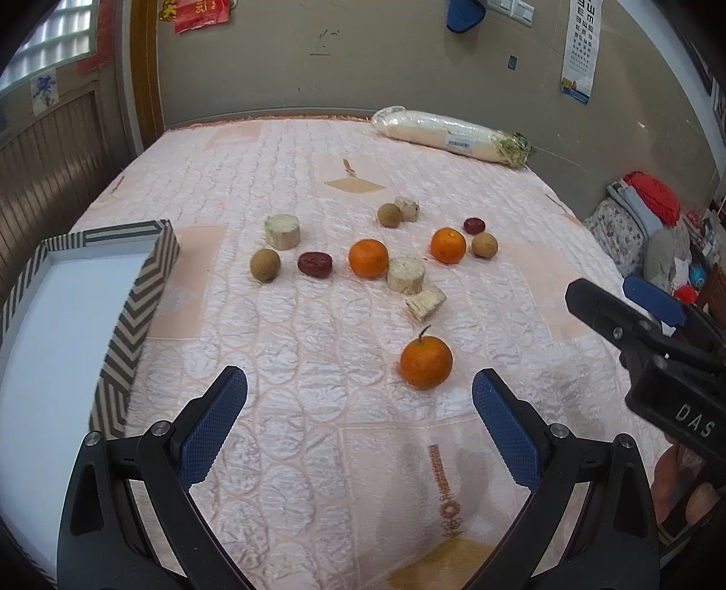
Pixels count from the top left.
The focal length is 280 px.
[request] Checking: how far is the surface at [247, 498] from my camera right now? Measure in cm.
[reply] 11.4
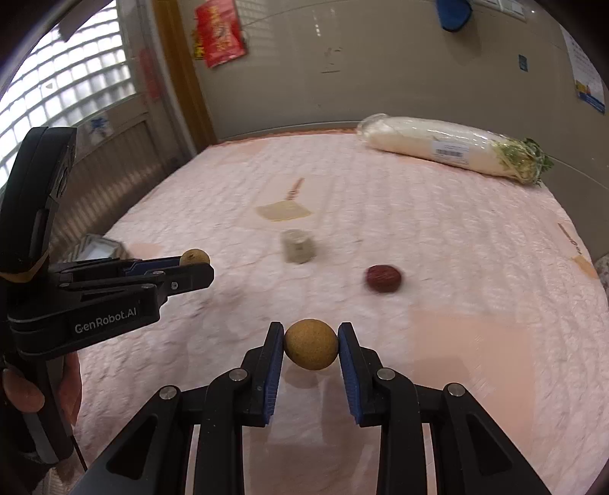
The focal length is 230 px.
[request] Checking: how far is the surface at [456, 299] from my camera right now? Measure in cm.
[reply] 14.9
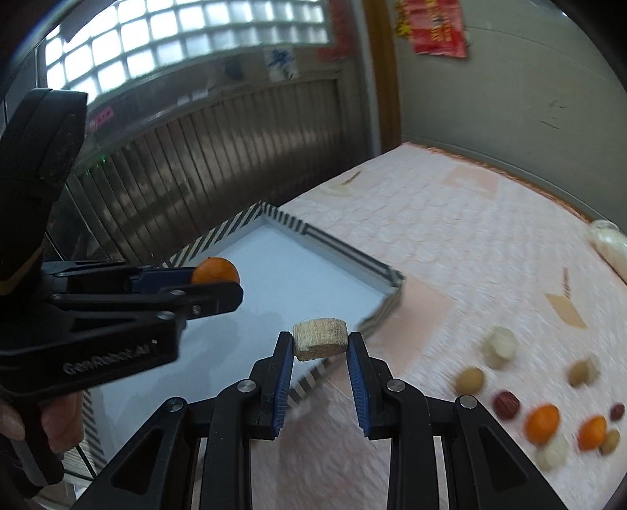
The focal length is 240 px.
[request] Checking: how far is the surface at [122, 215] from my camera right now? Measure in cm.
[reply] 30.3
